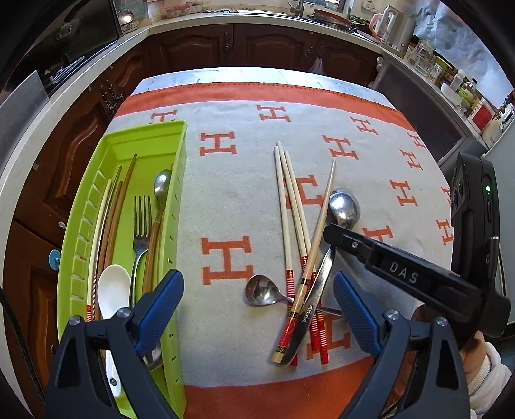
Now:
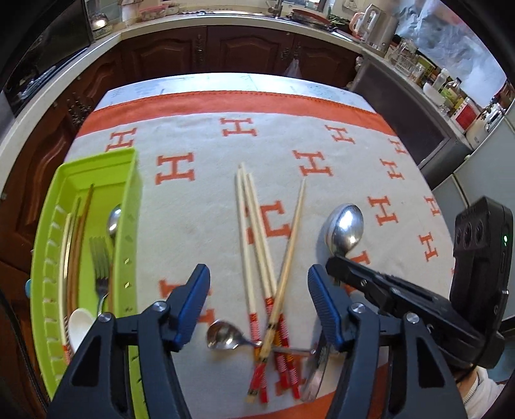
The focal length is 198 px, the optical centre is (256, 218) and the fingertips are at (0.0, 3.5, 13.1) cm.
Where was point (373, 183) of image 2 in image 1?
[394, 169]
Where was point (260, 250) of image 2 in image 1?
[297, 215]
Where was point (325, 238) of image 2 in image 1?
[353, 210]
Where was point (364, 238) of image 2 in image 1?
[387, 214]
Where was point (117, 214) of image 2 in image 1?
[162, 179]
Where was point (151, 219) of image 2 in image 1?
[194, 185]
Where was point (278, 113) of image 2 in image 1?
[308, 104]
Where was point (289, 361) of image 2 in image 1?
[321, 320]
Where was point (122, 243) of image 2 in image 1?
[172, 200]
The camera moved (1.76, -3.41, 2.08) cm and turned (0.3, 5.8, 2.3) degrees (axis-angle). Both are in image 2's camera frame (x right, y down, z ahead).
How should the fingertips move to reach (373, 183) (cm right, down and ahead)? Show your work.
Same point in image 1: (394, 169)
Lens distortion: too large to triangulate
Depth by eye ≈ 25.8 cm
Right of the camera ≈ 17.7 cm
Down from the camera ≈ -5.3 cm
From the fingertips = (right, down, depth) - fingertips = (17.7, -5.3, 25.8) - (0.0, 3.5, 13.1) = (17.7, -8.8, 12.7) cm
Would the fingertips close on that exact spot? no
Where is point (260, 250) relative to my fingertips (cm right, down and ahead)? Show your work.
Same point in image 1: (297, 215)
Lens distortion: small
With the camera's turn undone = (297, 215) rotated by (-0.3, -5.8, -2.3) degrees = (276, 215)
Parallax in y = 215 - 250 = -35 px
Pixels from centre = 215 - 218 = -3 px
Depth = (focal length * move down - pixels from centre * move ahead) / parallax = (198 * (-3.41) - (-3) * 2.08) / (-35) = (-675.18 - (-6.24)) / (-35) = -668.94 / (-35) = 19.1 cm
Right of the camera = (x - centre x) * depth / focal length = (260 - 256) * 19.1 / 198 = 0.4 cm
Down from the camera = (y - centre y) * depth / focal length = (250 - 218) * 19.1 / 198 = 3.1 cm
From the fingertips = (right, down, depth) - fingertips = (0.4, 3.1, 19.1) - (0.0, 3.5, 13.1) = (0.4, -0.4, 6.0) cm
Would the fingertips close on that exact spot? no
